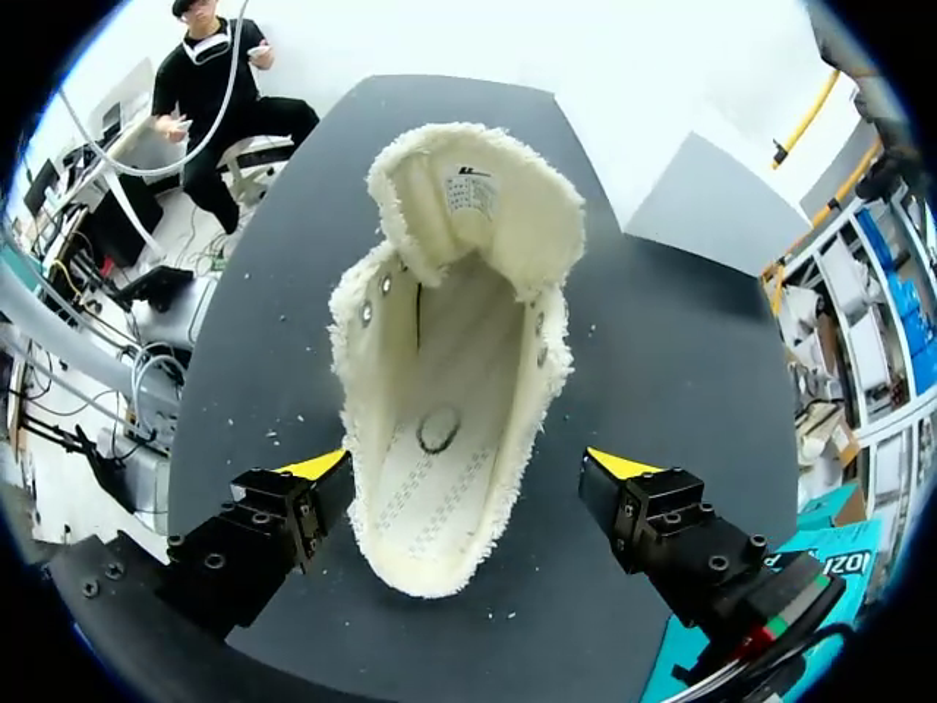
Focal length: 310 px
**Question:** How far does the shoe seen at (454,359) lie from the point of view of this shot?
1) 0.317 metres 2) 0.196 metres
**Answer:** 2

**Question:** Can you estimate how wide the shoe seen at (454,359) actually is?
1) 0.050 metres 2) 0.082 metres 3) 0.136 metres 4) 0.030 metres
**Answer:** 2

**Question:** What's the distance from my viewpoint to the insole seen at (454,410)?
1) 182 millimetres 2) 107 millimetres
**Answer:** 1

